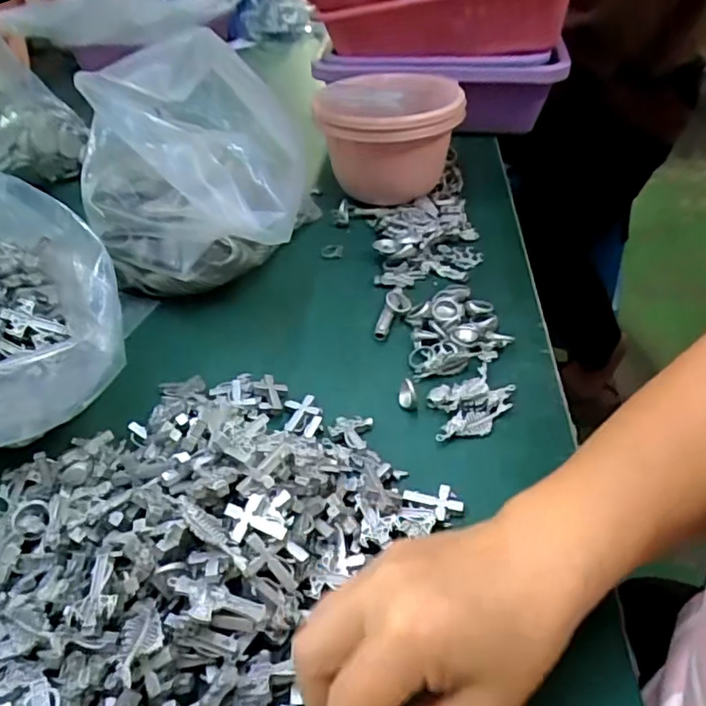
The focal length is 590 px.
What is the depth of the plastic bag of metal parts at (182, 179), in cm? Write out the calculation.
Edges: (146, 47), (231, 280)
Real size ≈ 20.3 cm
Size in the image = √((231 − 146)² + (280 − 47)²) = 248 px
Depth = focal length × real size / size in the image = 590 × 20.3 / 248 = 48.3 cm
